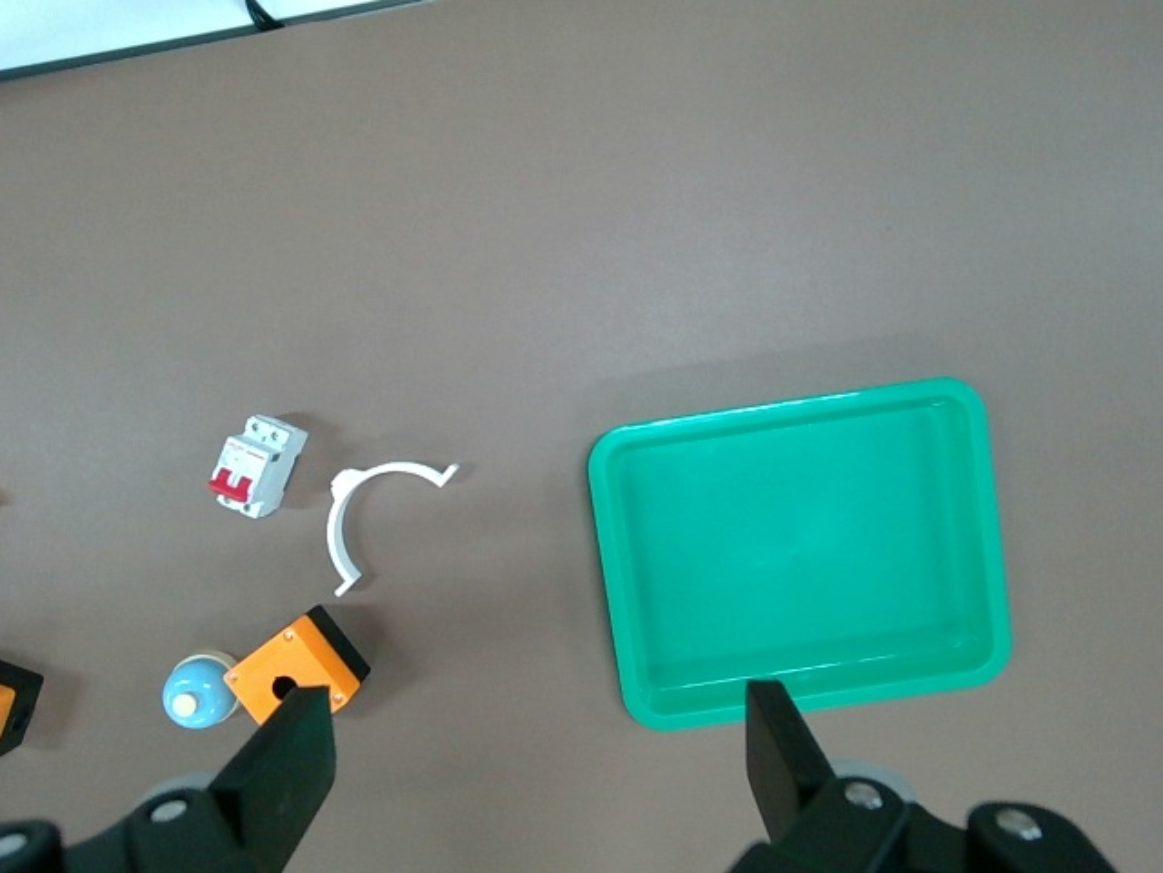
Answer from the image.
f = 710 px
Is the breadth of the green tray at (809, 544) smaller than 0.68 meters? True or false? True
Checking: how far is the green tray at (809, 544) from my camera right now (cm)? Its depth is about 61.6 centimeters.
